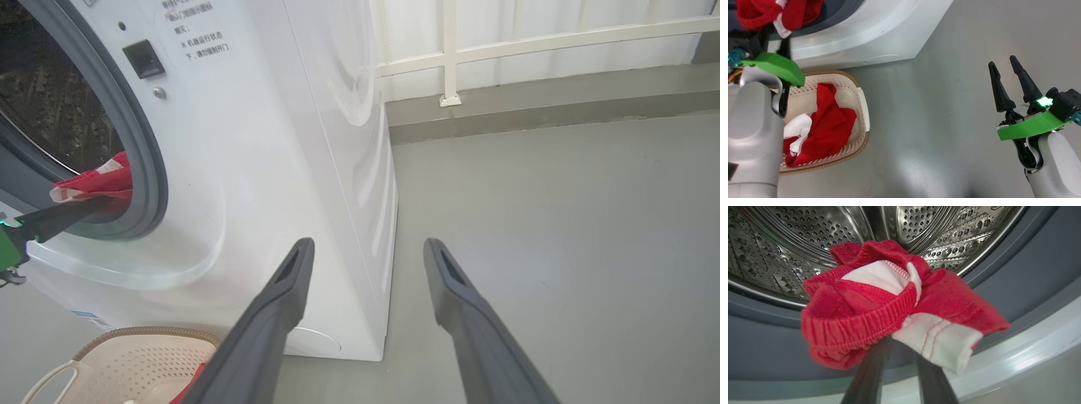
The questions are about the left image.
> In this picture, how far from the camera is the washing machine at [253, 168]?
7.7 inches.
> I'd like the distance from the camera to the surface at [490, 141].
33.0 inches.
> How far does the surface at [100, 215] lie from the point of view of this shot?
11.9 inches.
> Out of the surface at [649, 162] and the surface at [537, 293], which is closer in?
The surface at [537, 293].
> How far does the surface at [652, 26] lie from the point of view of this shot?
28.3 inches.
